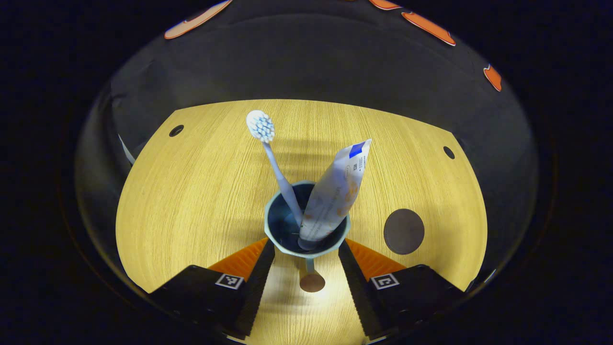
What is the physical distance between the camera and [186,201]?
0.229 m

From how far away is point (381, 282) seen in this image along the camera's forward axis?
2.40 inches

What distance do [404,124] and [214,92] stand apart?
0.593 metres

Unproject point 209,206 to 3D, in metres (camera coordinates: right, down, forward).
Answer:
(-0.171, 0.061, 0.229)

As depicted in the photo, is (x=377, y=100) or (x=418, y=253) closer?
(x=418, y=253)

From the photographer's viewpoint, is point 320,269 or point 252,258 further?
point 320,269

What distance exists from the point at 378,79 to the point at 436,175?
1.024 feet

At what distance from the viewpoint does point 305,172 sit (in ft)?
0.895

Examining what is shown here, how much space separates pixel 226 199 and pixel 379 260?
246 millimetres

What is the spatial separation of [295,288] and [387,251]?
0.164 m

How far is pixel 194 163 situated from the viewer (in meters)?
0.274

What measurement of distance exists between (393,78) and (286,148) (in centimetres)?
34.3

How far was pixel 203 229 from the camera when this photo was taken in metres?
0.207

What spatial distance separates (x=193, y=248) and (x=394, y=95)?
1.997 ft

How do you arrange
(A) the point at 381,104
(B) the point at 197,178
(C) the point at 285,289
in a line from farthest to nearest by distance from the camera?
(A) the point at 381,104 → (B) the point at 197,178 → (C) the point at 285,289

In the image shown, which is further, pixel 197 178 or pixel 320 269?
pixel 197 178

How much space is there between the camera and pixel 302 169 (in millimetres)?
276

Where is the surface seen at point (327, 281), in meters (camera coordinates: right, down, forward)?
(0.033, 0.179, 0.176)

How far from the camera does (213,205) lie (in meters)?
0.231

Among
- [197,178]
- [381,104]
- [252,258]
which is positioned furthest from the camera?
[381,104]

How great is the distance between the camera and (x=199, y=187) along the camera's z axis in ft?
0.809

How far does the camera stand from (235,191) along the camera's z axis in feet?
0.815

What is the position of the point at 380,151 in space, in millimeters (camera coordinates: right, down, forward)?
(169, -65, 312)
